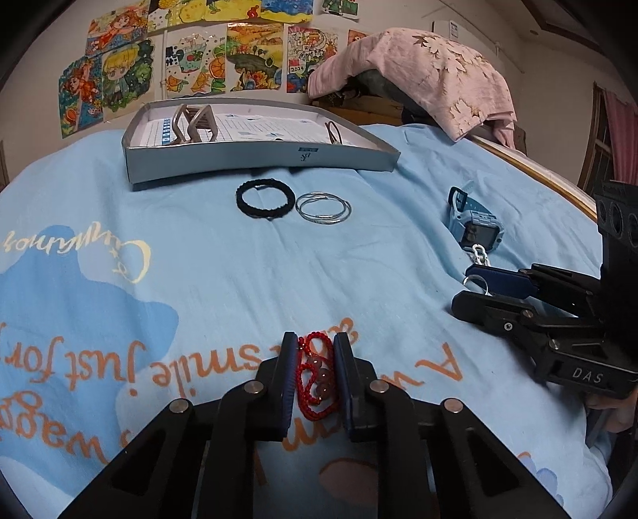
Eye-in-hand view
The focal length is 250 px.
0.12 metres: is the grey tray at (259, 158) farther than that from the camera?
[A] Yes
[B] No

[A]

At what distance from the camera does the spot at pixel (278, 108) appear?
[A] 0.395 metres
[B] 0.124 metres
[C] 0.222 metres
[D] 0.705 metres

[A]

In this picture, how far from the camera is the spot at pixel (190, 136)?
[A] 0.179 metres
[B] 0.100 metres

[A]

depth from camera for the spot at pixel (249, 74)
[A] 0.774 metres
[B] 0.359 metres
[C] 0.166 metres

[A]

